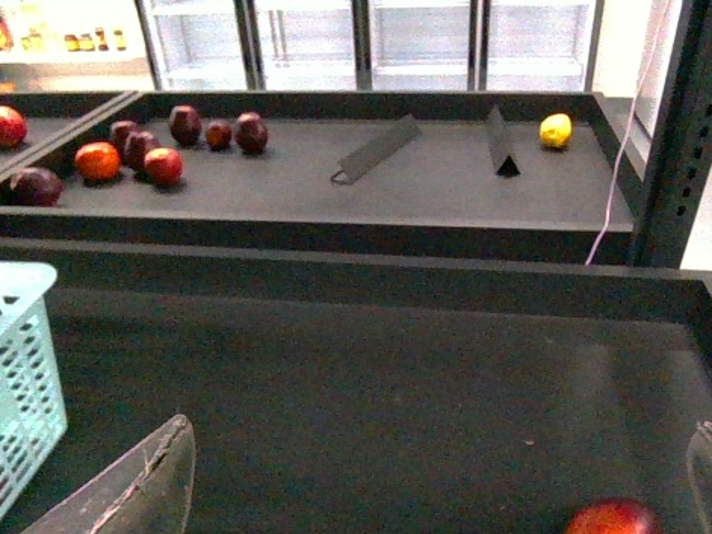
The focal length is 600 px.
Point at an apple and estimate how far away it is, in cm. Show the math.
Position in the image: (3, 126)
Edge pixels: (2, 106), (2, 149)
Apparent span = 149 − 106 = 43 px
Physical span ≈ 9.9 cm
Depth = focal length × physical span / apparent span = 600 × 9.9 / 43 = 138.1 cm
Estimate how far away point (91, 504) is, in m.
0.076
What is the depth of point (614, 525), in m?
0.473
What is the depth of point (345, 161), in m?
1.217
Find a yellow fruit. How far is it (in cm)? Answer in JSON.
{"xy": [558, 126], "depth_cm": 129.4}
